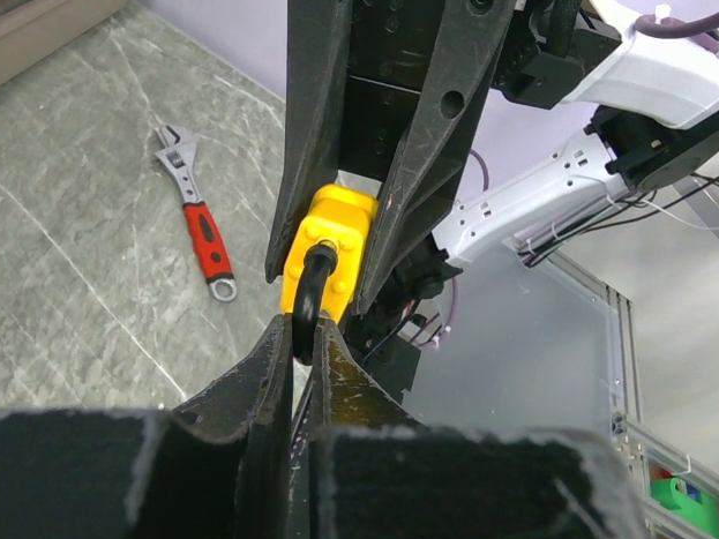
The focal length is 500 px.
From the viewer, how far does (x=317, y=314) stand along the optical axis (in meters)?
0.144

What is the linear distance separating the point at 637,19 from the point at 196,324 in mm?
479

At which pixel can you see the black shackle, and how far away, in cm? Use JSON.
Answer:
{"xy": [313, 293], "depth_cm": 14.8}

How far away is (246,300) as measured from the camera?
1.944ft

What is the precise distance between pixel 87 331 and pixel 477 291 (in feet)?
1.886

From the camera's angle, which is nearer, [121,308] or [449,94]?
[449,94]

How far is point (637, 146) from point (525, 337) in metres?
0.423

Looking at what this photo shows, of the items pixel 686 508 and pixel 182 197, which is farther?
pixel 686 508

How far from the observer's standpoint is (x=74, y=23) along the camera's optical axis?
0.601 m

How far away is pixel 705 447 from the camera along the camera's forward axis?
167.9 centimetres

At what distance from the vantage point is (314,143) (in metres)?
0.186

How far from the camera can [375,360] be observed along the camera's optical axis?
2.112 ft

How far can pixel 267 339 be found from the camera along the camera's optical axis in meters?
0.120

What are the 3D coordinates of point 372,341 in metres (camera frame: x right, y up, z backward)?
(0.015, -0.092, -0.645)

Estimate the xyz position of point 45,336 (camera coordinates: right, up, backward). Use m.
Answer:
(-0.303, -0.065, -0.460)

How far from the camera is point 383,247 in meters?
0.180

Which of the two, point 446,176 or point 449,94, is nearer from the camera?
point 449,94

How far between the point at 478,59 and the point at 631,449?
856 mm
